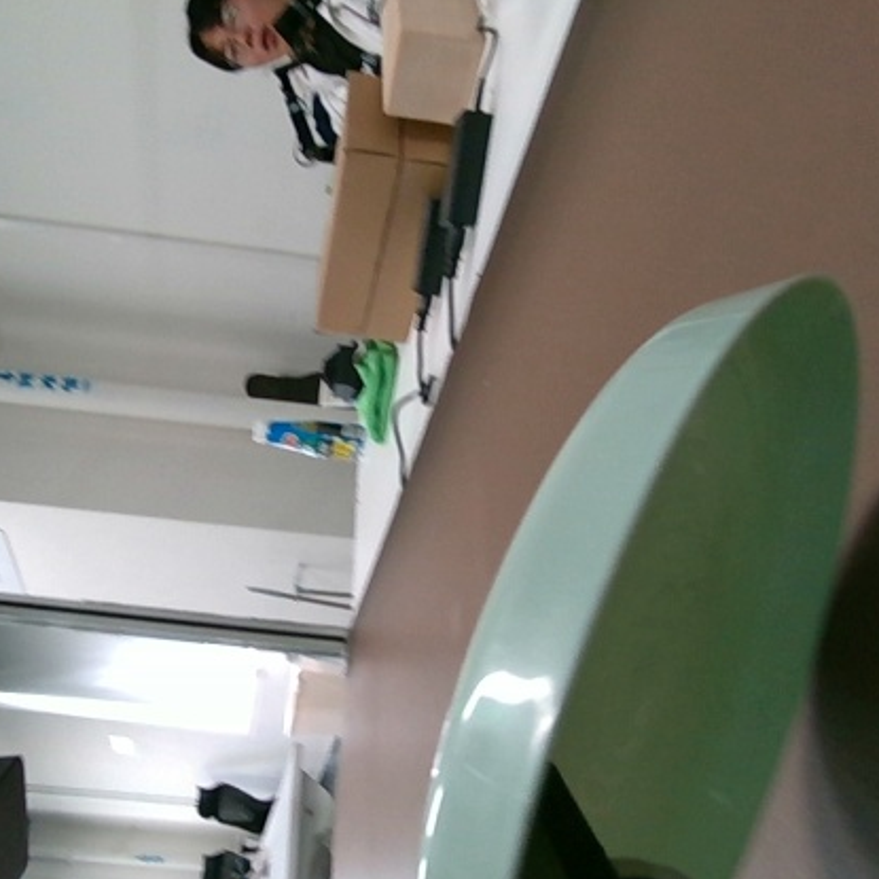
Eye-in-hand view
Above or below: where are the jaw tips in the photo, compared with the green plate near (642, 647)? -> The jaw tips appear below the green plate near (642, 647) in the photo.
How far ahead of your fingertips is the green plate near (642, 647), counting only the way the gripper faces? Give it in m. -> About 0.026 m.
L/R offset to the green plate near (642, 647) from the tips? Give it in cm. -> Approximately 8.4 cm to the right.
